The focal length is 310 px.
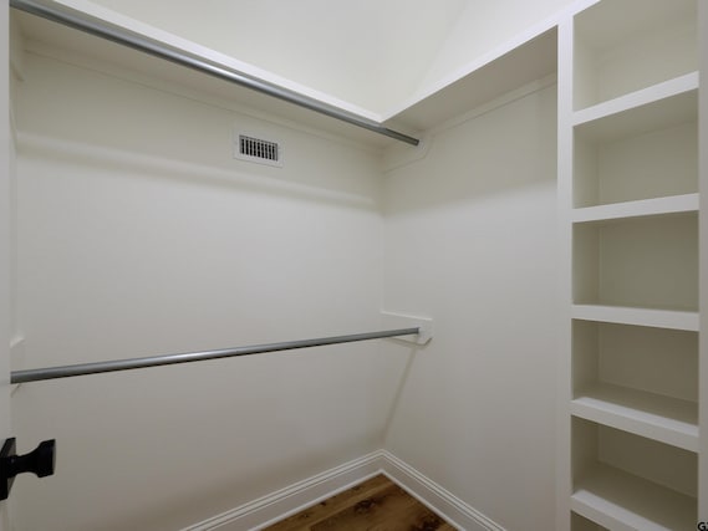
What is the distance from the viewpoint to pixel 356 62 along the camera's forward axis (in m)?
1.61

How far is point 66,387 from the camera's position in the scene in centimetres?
112

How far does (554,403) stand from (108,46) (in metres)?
2.18

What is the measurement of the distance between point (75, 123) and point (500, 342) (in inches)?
77.6

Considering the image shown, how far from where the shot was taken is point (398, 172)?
1.96m

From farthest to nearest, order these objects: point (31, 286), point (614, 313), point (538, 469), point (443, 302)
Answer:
point (443, 302)
point (538, 469)
point (31, 286)
point (614, 313)

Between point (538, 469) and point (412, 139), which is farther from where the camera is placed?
point (412, 139)

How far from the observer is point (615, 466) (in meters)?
1.08

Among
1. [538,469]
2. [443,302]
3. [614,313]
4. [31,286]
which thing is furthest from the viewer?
[443,302]

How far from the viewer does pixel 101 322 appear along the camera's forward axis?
118cm

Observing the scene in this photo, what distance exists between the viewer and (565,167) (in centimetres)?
97

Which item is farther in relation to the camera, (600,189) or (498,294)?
(498,294)

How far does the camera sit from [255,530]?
4.89 ft

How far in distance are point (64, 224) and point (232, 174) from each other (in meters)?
0.68

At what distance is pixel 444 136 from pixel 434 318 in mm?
1004

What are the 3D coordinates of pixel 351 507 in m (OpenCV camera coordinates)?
(-0.02, 1.31, 1.65)

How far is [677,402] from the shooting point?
949mm

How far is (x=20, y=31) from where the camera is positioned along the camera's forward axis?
3.33 ft

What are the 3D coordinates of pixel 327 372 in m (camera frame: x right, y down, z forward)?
(-0.16, 0.63, 1.79)

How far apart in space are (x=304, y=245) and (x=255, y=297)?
39cm

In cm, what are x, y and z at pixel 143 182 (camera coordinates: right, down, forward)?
(-89, -35, 127)

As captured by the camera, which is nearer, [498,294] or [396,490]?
[498,294]

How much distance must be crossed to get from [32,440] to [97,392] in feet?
0.73
